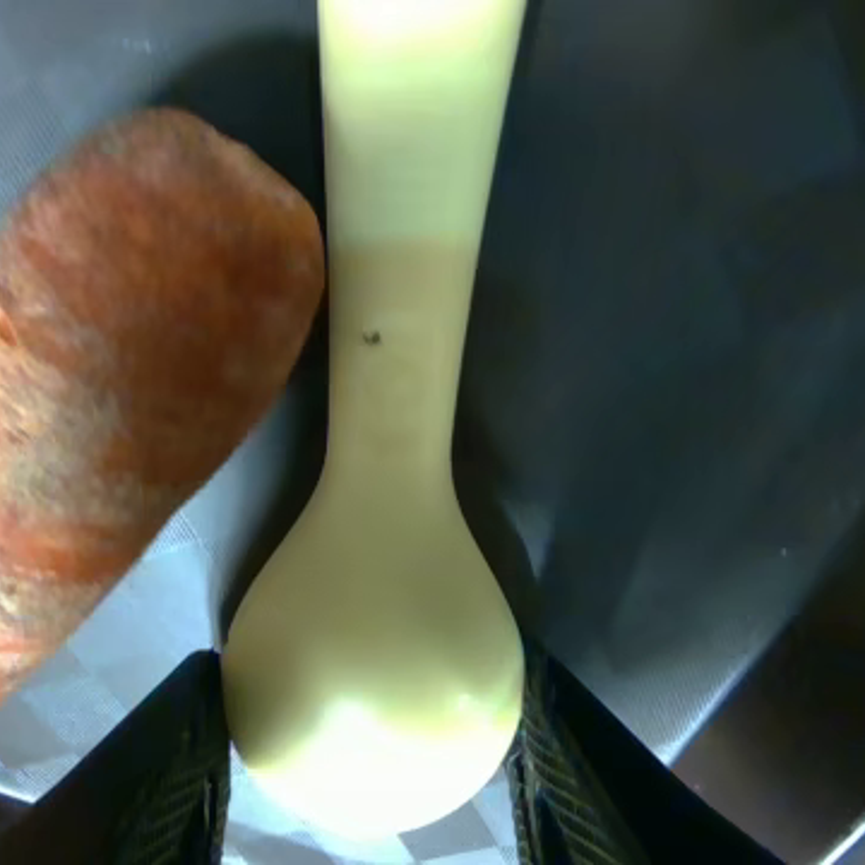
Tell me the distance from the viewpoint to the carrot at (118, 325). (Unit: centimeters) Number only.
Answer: 5.5
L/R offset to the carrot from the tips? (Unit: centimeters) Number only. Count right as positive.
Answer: -1.6
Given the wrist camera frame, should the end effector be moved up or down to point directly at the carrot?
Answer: up
